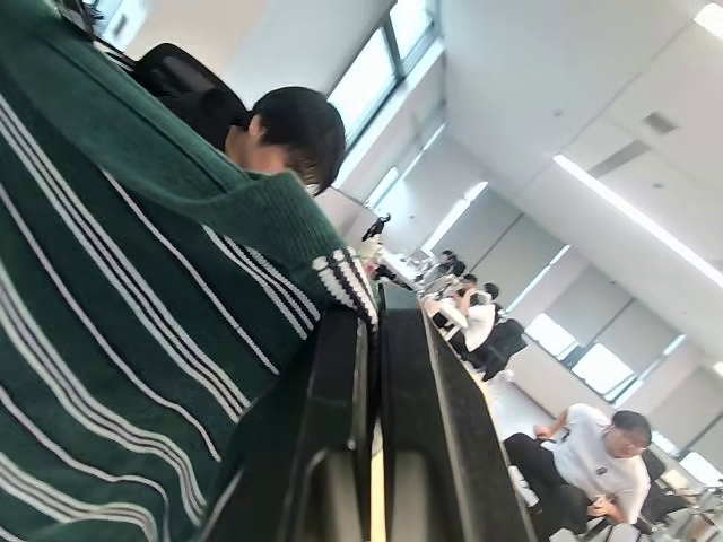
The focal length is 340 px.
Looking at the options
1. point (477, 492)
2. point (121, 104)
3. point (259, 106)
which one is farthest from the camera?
point (259, 106)

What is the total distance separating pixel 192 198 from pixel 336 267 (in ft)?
0.129

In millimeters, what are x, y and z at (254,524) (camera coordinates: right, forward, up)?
(-14, 46, -31)

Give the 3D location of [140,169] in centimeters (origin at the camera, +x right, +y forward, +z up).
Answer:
(-5.3, 8.2, 2.8)

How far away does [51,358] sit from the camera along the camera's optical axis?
4.04 inches

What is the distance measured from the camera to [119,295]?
3.70 inches

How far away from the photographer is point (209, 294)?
0.091 meters

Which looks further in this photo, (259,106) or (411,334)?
(259,106)

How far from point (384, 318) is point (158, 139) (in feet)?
0.226

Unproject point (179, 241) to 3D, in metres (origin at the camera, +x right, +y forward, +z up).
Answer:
(-0.047, 0.088, 0.012)

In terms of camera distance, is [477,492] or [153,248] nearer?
[477,492]

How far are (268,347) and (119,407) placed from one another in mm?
55

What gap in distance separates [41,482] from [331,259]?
0.426 feet

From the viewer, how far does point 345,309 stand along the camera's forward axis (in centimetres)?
7.3

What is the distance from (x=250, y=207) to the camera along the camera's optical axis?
7.4 cm

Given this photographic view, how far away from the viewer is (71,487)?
114 mm

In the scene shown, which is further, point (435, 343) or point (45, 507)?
point (45, 507)

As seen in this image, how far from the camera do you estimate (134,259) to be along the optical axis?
91 millimetres

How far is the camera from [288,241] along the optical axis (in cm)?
7.4

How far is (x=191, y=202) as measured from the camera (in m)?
0.080

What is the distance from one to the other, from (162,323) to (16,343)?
4.8 centimetres

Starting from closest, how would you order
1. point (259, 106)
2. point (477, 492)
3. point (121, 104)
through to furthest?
1. point (477, 492)
2. point (121, 104)
3. point (259, 106)
